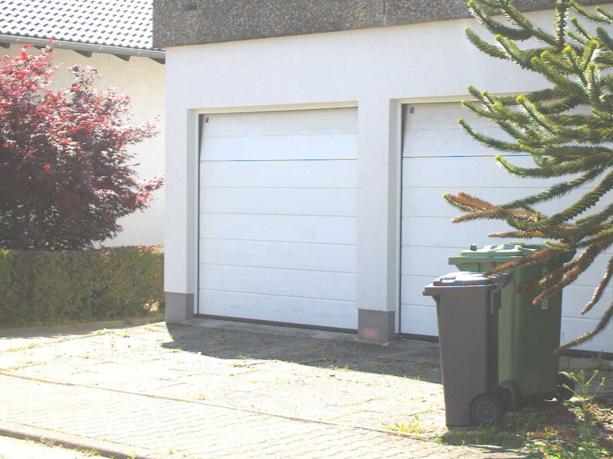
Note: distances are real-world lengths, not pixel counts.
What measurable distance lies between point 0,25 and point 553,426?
12819 mm

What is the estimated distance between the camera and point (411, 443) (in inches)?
330

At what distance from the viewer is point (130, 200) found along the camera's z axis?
57.6 ft

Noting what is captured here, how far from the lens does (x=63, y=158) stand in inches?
665

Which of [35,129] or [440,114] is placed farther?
[35,129]

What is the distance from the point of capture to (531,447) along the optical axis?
837 centimetres

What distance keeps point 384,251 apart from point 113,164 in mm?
6221

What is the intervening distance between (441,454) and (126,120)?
1432 centimetres

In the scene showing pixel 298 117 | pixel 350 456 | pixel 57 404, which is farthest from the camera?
pixel 298 117

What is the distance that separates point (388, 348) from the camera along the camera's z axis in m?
12.4

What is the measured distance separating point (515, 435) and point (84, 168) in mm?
9716

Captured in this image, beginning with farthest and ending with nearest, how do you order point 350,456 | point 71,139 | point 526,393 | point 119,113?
point 119,113 > point 71,139 > point 526,393 > point 350,456

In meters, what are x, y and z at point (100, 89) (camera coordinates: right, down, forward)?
(-2.62, -1.77, 17.78)

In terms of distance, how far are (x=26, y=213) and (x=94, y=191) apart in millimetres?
863

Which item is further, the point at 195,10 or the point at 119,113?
the point at 119,113

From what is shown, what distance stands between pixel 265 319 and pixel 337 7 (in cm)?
317

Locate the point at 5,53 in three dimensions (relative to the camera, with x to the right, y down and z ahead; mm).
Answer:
(-4296, -2497, 20022)

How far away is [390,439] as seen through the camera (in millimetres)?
8543

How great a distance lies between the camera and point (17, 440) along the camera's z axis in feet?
28.8

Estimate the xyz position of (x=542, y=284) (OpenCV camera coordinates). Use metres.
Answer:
(1.53, 0.36, 9.11)

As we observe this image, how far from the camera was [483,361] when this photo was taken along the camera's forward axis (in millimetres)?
8633

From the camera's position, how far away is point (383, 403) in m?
9.75
